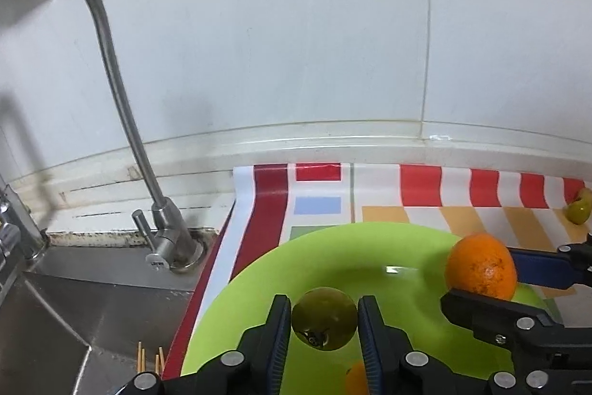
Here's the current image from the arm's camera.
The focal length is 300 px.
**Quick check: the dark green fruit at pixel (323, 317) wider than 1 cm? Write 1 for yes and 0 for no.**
1

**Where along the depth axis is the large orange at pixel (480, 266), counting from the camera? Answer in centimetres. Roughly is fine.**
12

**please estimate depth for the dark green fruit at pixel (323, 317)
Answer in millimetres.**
114

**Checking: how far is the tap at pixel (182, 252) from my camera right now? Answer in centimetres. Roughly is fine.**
23

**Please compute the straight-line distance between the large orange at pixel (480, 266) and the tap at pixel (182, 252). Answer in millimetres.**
225

